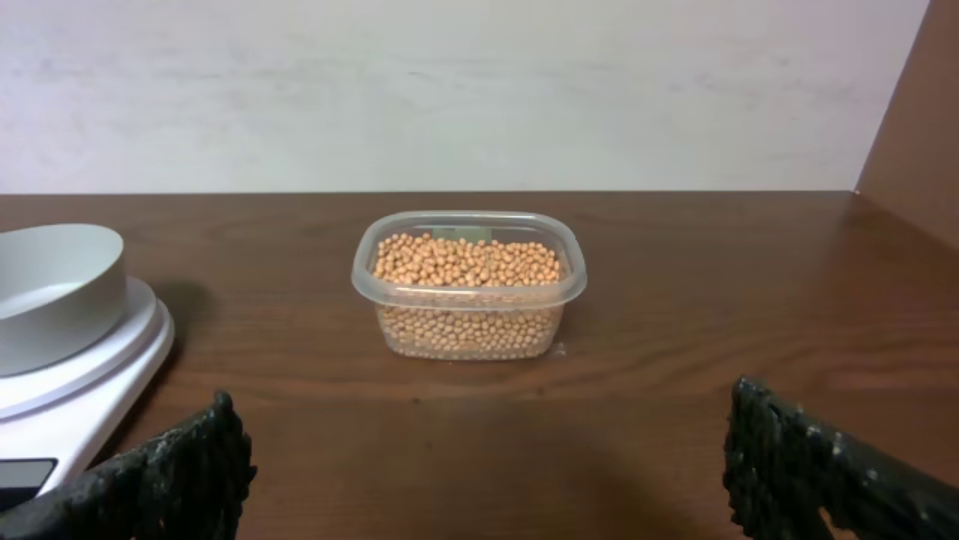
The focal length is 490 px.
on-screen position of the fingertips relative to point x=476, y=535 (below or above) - Above.
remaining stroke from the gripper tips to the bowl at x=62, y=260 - 0.221 metres.
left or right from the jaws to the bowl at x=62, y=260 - Left.
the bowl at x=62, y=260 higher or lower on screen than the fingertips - Higher.
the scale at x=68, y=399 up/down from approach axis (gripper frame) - Down: 0.112 metres.
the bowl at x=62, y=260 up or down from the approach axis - Down.
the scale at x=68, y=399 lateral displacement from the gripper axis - Left: 0.234 metres.
